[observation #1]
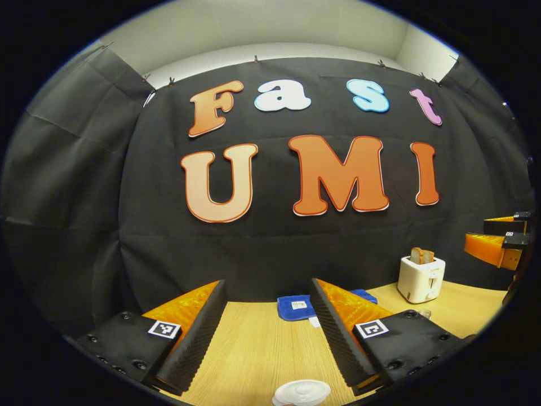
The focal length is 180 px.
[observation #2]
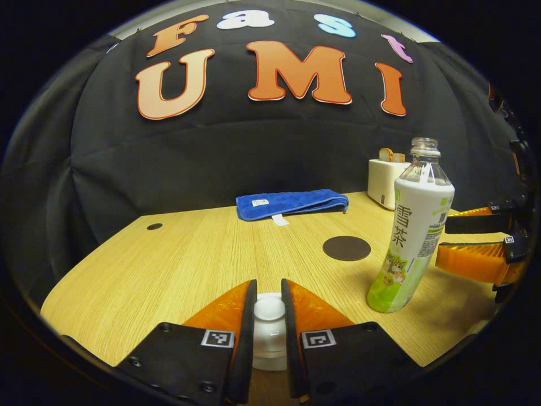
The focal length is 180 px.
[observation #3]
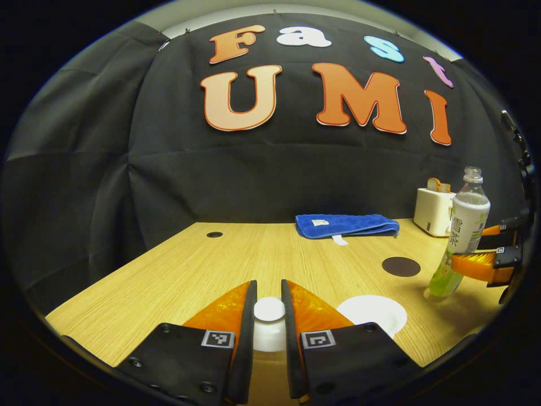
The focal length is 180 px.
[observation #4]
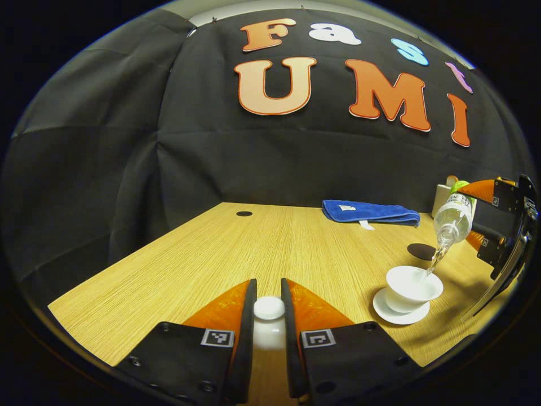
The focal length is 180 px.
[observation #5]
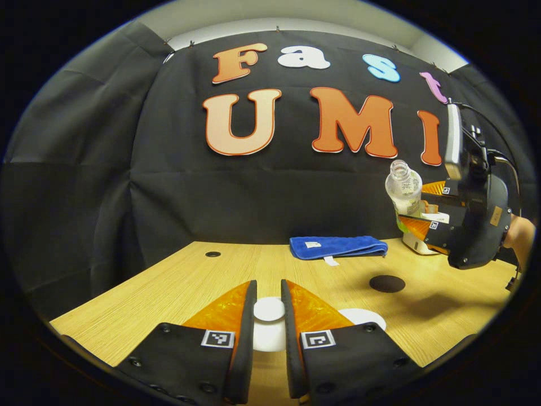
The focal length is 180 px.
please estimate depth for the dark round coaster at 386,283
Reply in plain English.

Depth: 346mm.

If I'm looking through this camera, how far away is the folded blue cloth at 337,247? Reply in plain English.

609mm from the camera.

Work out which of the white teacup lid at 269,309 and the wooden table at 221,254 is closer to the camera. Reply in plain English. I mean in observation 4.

The white teacup lid is nearer the lens.

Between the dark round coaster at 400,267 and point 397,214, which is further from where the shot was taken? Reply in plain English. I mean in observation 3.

Point 397,214, it's more distant.

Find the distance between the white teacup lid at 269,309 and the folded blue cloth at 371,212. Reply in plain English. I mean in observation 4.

About 598mm apart.

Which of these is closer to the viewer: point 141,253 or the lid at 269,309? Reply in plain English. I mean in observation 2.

The lid at 269,309 is closest.

